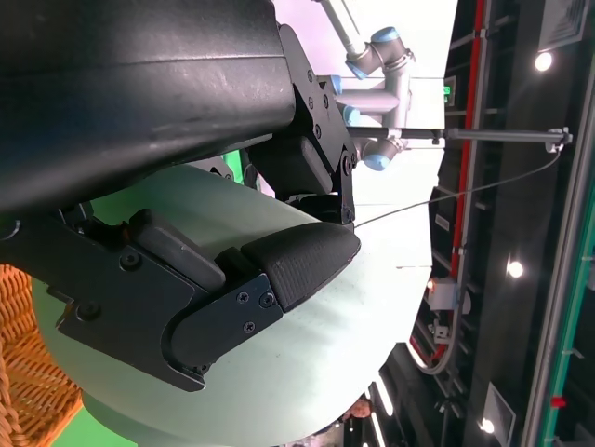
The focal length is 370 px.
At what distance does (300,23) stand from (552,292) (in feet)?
9.07

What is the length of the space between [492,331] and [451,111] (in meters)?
2.55

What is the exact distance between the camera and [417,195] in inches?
82.39

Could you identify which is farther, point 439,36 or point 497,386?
point 497,386

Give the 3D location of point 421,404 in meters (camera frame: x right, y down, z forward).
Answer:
(1.513, 2.332, 4.680)

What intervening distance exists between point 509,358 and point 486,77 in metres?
2.83

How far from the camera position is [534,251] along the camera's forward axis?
334.1 centimetres

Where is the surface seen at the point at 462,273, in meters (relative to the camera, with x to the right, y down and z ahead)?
(1.871, 0.583, 4.307)

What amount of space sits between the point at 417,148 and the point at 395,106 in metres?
0.45

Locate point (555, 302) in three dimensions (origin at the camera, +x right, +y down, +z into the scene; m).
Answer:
(1.976, 0.615, 2.838)

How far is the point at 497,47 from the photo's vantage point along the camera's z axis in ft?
11.61

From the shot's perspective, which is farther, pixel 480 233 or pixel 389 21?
pixel 480 233

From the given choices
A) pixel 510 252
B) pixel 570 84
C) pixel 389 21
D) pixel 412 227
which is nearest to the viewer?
pixel 389 21

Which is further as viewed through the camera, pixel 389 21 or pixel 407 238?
pixel 407 238

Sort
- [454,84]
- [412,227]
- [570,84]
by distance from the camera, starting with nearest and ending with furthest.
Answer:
[412,227] < [570,84] < [454,84]

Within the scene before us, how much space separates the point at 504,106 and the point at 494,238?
134.9 centimetres

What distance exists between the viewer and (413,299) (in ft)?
7.65

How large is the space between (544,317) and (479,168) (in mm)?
1587

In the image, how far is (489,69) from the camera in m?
3.60

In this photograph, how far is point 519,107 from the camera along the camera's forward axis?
10.885 feet

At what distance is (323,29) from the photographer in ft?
5.33

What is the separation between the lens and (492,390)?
11.999ft

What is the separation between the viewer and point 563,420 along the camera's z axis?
10.023ft
